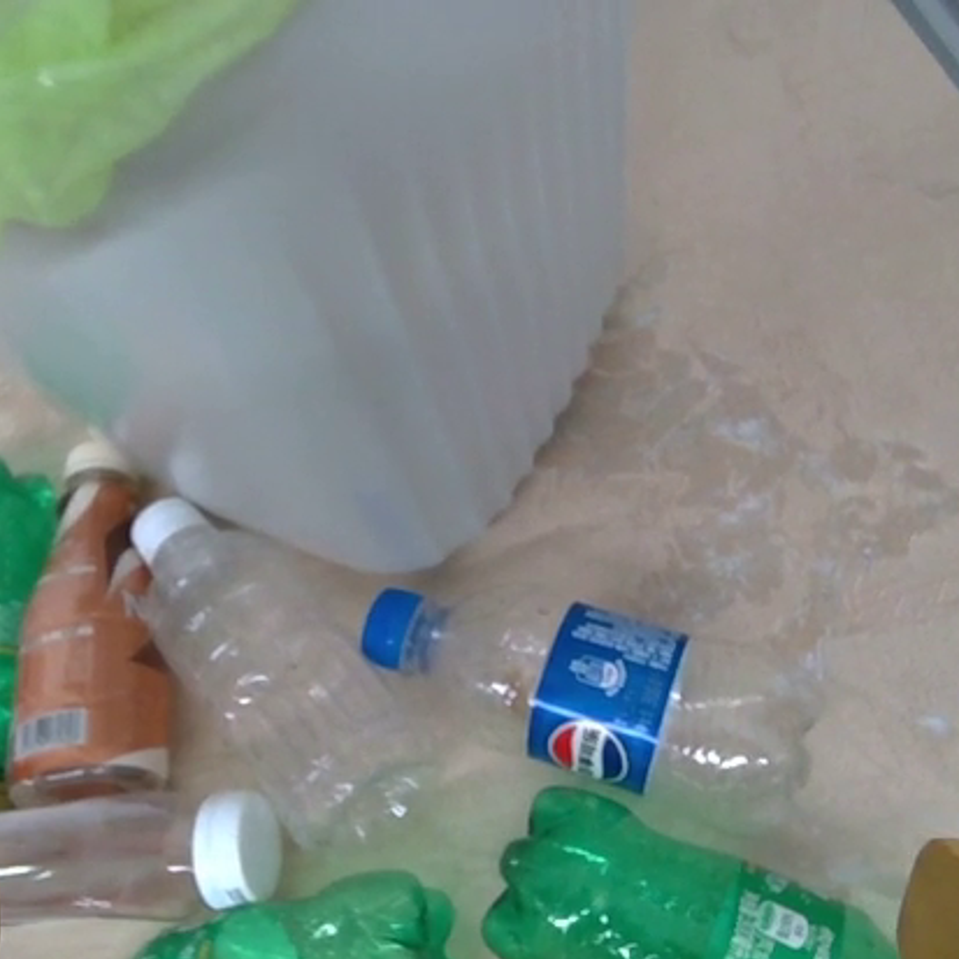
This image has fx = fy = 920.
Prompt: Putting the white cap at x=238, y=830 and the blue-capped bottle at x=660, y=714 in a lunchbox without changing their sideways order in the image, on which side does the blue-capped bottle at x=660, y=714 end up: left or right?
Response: right

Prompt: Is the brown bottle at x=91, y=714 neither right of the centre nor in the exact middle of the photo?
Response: yes

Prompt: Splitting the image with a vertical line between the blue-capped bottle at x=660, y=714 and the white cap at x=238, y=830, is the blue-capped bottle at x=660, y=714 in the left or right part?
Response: right

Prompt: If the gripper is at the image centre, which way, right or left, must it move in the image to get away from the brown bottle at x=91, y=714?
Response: right

